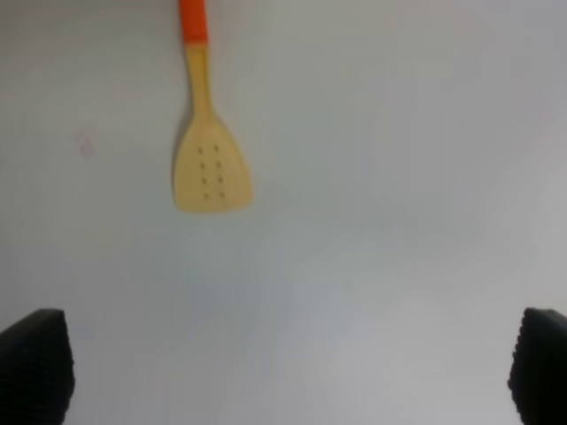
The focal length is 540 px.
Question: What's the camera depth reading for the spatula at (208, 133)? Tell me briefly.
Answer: From the viewpoint of this photo, the spatula at (208, 133) is 32.4 centimeters away.

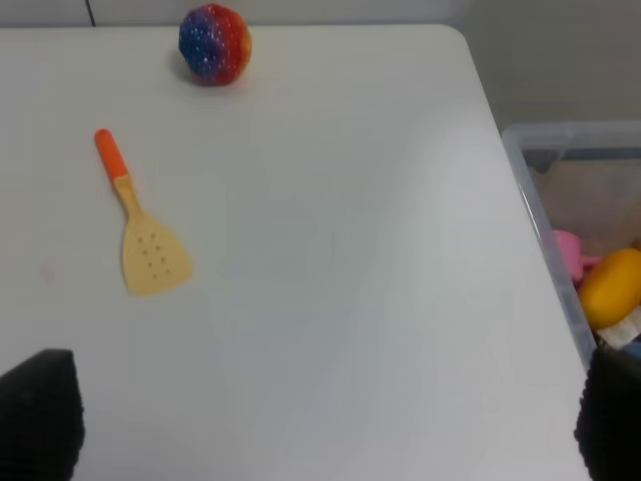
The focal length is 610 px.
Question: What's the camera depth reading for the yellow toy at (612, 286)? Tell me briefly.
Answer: From the viewpoint of this photo, the yellow toy at (612, 286) is 66.6 centimeters away.

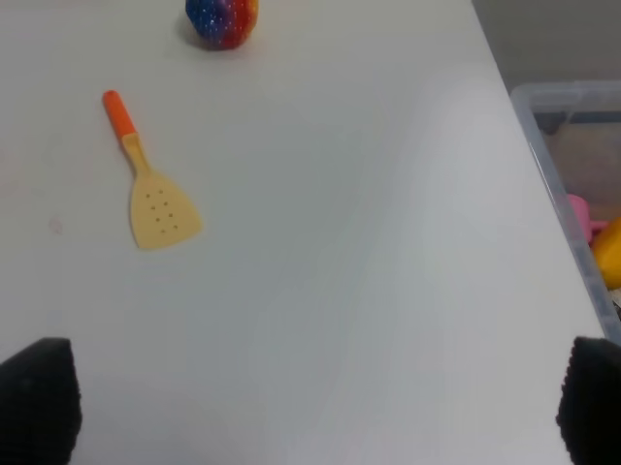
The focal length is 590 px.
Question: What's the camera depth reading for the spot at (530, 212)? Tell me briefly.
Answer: From the viewpoint of this photo, the spot at (530, 212) is 47.7 centimeters away.

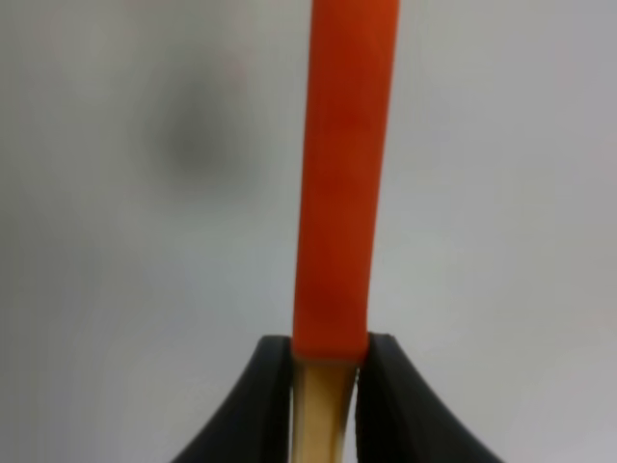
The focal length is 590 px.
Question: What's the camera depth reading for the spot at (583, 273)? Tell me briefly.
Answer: From the viewpoint of this photo, the spot at (583, 273) is 30.2 centimeters away.

